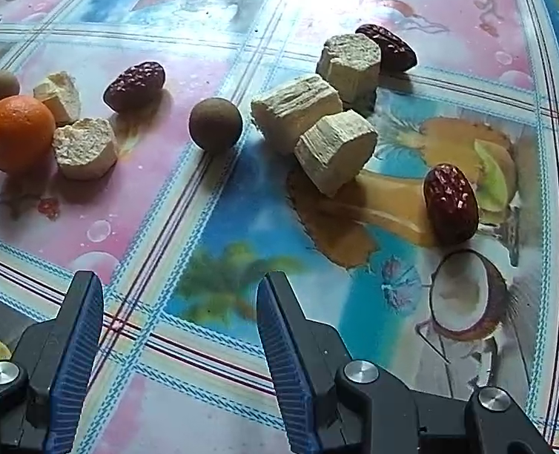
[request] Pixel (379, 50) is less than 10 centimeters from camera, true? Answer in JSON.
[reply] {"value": false}
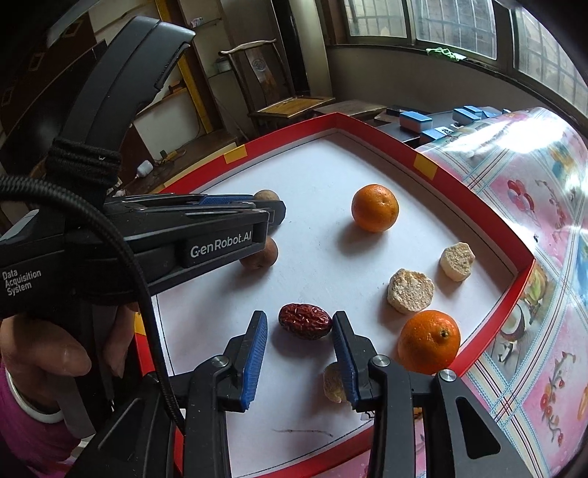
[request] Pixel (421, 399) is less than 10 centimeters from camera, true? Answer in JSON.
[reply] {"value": true}
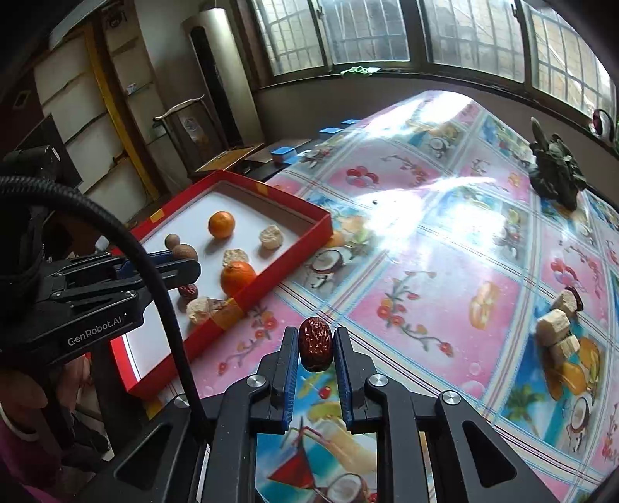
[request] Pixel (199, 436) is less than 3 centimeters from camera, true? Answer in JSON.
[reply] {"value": false}
